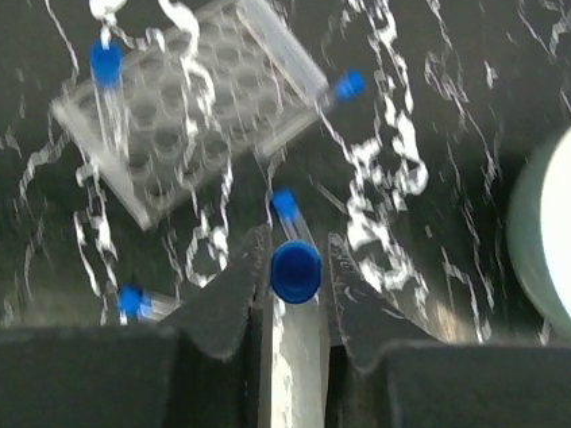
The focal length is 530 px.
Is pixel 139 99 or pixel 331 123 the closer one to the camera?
pixel 139 99

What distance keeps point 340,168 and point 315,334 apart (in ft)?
0.343

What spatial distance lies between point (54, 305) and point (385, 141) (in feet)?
0.727

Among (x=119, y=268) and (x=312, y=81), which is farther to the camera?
(x=312, y=81)

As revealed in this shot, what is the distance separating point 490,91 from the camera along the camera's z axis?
0.366 meters

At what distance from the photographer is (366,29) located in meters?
0.350

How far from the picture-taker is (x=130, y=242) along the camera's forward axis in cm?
30.6

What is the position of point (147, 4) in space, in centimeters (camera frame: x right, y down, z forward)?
(-8.5, -12.9, 32.0)

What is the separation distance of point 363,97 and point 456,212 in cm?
10.0

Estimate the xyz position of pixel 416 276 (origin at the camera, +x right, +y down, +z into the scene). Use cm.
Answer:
(8.5, 4.0, 34.1)

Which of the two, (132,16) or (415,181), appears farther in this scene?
(415,181)

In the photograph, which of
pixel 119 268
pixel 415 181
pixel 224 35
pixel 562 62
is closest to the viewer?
pixel 119 268

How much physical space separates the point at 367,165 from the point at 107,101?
16.4cm

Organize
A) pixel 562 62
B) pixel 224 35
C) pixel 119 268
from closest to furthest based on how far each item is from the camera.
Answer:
pixel 119 268 → pixel 224 35 → pixel 562 62

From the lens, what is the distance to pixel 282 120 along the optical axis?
12.88 inches

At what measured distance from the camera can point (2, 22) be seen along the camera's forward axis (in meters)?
0.301

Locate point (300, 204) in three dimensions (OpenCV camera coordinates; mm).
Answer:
(9, -6, 329)

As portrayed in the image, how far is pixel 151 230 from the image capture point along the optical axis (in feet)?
1.014

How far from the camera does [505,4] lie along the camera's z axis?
376 millimetres

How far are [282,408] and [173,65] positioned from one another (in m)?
0.215

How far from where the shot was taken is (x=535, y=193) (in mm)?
289

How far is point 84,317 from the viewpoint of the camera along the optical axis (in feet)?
0.978

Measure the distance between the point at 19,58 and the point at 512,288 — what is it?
0.342 m
